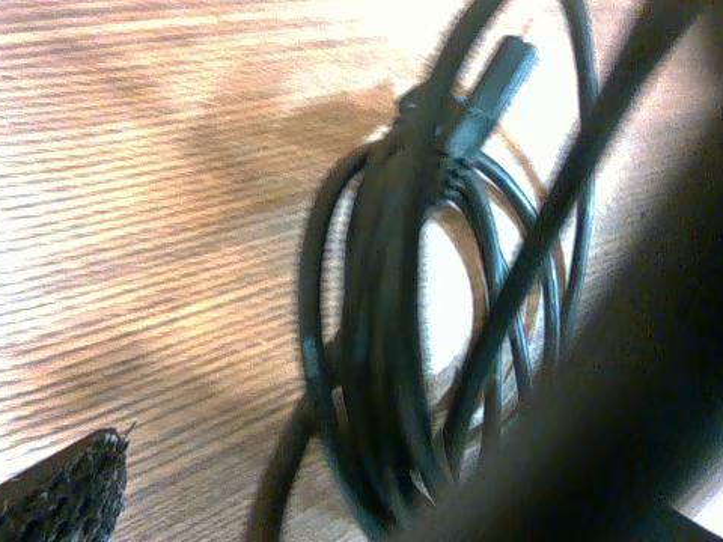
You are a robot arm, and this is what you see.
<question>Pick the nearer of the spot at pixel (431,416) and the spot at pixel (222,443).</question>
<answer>The spot at pixel (222,443)</answer>
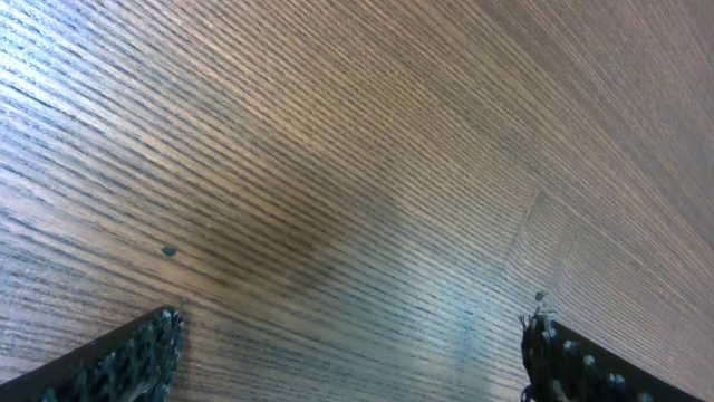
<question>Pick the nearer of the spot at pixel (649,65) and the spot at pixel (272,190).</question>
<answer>The spot at pixel (272,190)</answer>
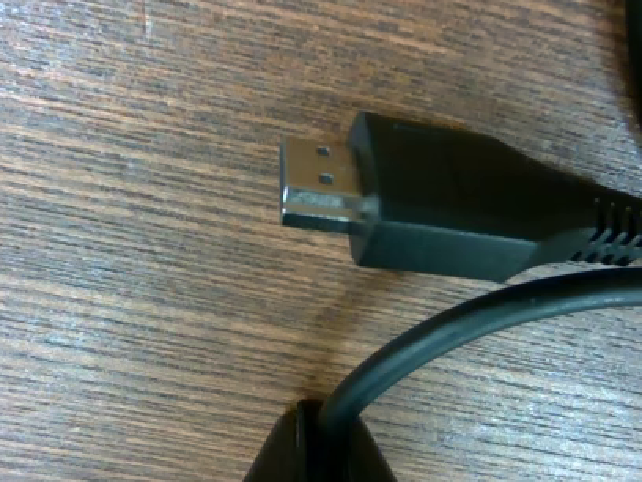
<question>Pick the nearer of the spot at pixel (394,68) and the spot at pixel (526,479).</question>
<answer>The spot at pixel (394,68)</answer>
